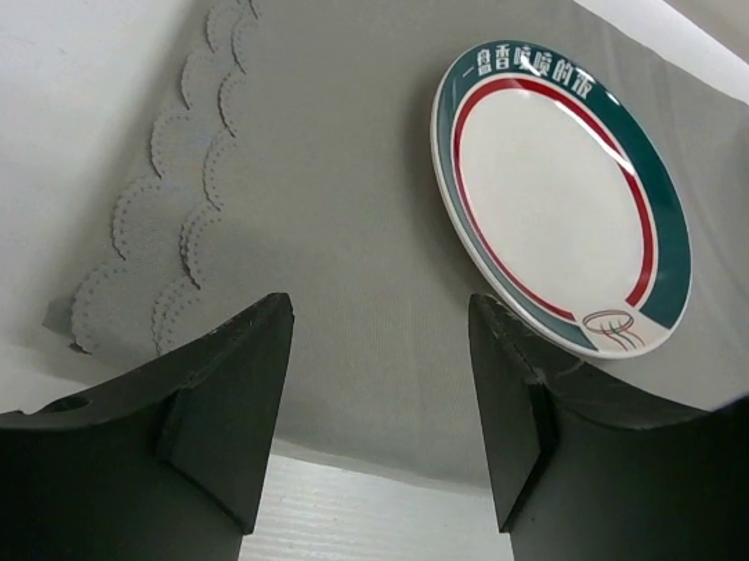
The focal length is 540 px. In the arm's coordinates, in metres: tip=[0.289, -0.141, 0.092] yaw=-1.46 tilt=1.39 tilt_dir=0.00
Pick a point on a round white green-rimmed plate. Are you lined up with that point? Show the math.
Round white green-rimmed plate: at (560, 196)
Going straight down, the gripper lands at: (294, 368)
Offset right in the picture ≈ 0.156 m
Offset up in the picture ≈ 0.123 m
Picture right, in the arm's axes = (cos(yaw), sin(yaw)) = (cos(-1.46), sin(-1.46)) = (0.111, -0.994)
Picture up, in the arm's axes = (-sin(yaw), cos(yaw)) = (0.994, 0.111)
Move = offset right × picture right + offset up × picture up = 0.156 × (0.111, -0.994) + 0.123 × (0.994, 0.111) = (0.140, -0.141) m
Goal = tip + move = (0.289, -0.141) + (0.140, -0.141) = (0.429, -0.282) m
Length of the move = √(0.140² + (-0.141)²) = 0.199 m
Lined up (within 0.02 m)? 0.199 ≥ 0.02, so no
